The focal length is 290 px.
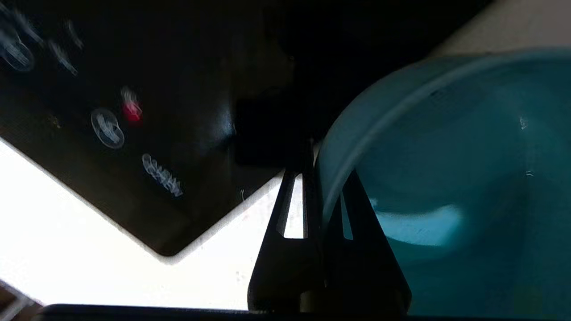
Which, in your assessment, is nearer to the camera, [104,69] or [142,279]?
[104,69]

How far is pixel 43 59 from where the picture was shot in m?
0.120

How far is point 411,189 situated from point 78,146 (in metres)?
0.166

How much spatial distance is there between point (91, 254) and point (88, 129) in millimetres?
83

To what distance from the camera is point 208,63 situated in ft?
0.397

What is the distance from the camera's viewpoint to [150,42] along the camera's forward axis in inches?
4.62

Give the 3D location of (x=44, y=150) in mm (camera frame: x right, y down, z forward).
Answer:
(-118, -6, 140)

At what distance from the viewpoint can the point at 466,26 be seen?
4.61 inches

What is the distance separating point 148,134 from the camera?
134 millimetres

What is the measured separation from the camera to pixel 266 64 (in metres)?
0.122

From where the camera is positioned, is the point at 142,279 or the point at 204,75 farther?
the point at 142,279

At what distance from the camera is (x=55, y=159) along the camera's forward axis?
0.464 feet

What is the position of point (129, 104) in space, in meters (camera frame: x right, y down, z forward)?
(-0.070, -0.026, 0.128)

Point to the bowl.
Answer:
(446, 170)

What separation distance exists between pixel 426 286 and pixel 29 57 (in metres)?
0.210

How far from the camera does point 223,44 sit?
11.8cm

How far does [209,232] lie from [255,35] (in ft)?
0.346
